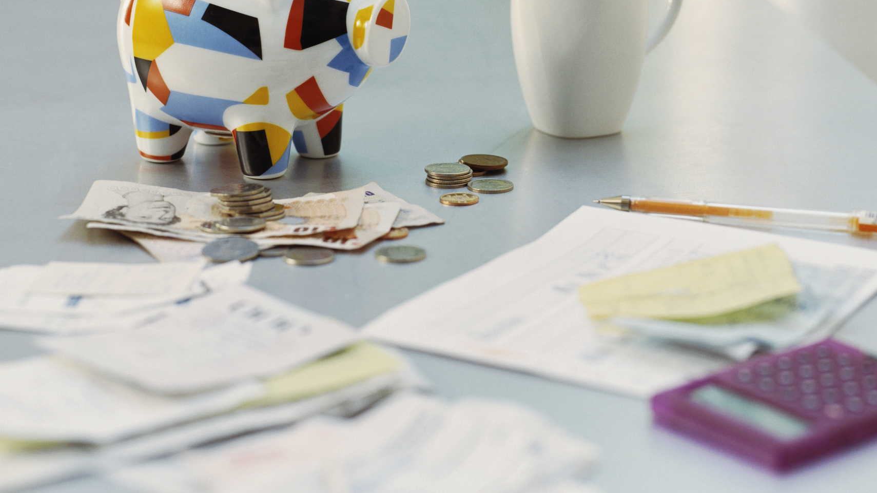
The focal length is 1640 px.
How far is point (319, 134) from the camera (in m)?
0.816
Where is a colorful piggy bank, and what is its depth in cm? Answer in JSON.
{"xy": [252, 44], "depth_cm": 75.3}
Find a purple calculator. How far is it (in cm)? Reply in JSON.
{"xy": [801, 402], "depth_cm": 56.4}
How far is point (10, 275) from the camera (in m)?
0.672
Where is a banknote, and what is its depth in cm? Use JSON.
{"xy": [270, 238], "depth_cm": 70.7}
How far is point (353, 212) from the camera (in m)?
0.730
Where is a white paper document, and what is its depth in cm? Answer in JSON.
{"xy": [557, 318], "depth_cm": 63.8}
